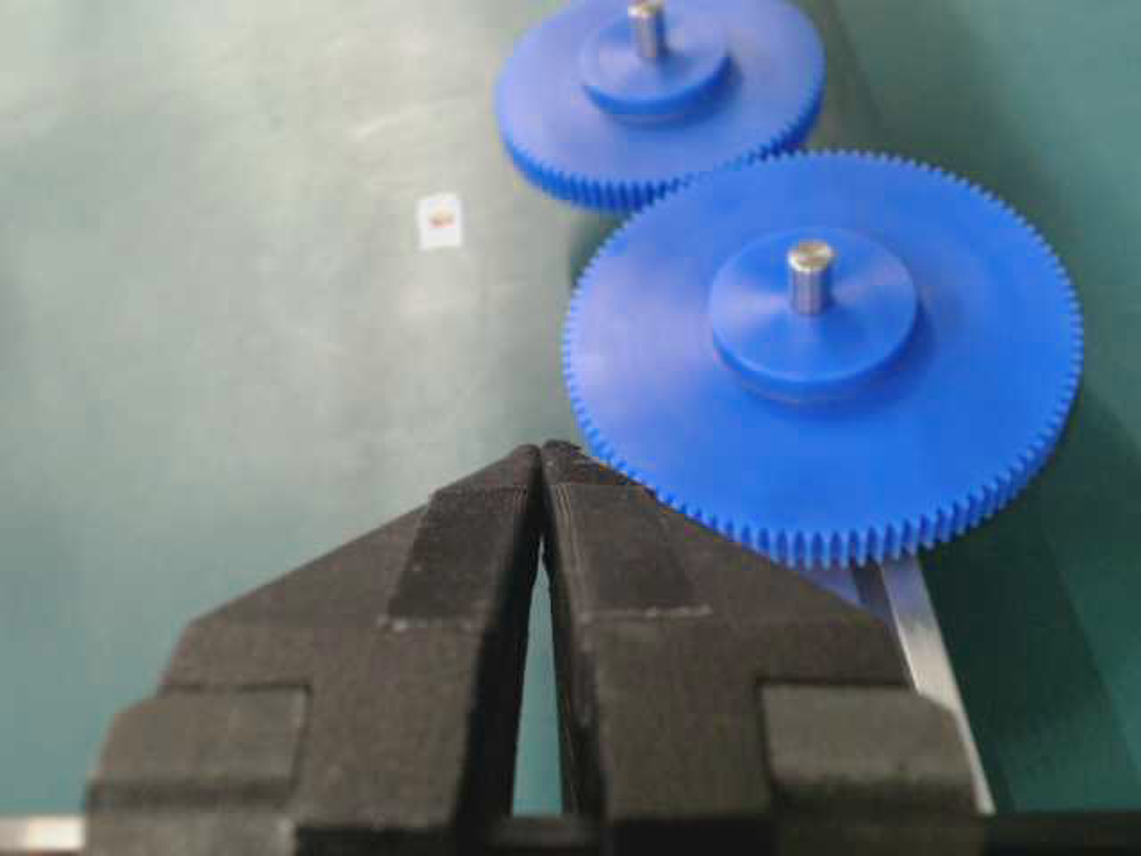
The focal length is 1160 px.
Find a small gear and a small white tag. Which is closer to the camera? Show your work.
Small gear: pixel (624, 98), depth ~ 40.0 cm
Small white tag: pixel (437, 213), depth ~ 47.3 cm
Comparison: 40.0 < 47.3
Answer: small gear
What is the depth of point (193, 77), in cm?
56.0
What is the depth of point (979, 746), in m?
0.312
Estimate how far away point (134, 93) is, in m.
0.561
